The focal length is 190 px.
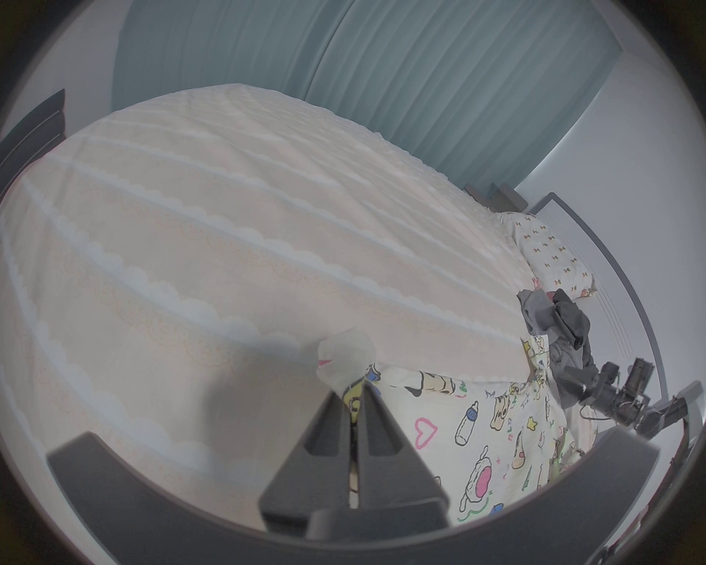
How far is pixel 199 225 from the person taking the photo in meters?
0.13

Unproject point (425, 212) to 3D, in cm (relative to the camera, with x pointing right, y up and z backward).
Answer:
(15.3, 14.4, -36.6)

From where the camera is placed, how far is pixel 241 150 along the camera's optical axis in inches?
8.47

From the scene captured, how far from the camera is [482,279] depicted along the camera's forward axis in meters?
0.32

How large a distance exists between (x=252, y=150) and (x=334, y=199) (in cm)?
14.9

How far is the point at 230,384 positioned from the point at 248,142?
329mm

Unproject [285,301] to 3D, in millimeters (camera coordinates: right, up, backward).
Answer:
(-47, -14, -131)

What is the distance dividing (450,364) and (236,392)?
0.591 ft

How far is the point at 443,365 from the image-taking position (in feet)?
0.53

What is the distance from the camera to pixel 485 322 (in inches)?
9.46

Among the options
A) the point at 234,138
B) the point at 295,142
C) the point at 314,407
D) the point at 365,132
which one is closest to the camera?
the point at 314,407

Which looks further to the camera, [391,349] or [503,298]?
[503,298]

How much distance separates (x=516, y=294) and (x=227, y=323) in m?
0.58

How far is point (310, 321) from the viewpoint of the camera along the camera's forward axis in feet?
0.43

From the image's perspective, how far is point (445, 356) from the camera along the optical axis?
0.17 m

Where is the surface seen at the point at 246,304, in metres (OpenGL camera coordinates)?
(-0.070, -0.014, -0.117)

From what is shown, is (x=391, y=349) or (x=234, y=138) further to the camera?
(x=234, y=138)

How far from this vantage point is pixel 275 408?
9.2cm

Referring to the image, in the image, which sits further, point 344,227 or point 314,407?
point 344,227

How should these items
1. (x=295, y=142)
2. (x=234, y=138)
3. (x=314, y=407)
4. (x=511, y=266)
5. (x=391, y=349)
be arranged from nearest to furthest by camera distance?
(x=314, y=407), (x=391, y=349), (x=234, y=138), (x=295, y=142), (x=511, y=266)

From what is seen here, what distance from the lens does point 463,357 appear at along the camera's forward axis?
179 mm

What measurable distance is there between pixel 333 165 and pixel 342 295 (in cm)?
26.1
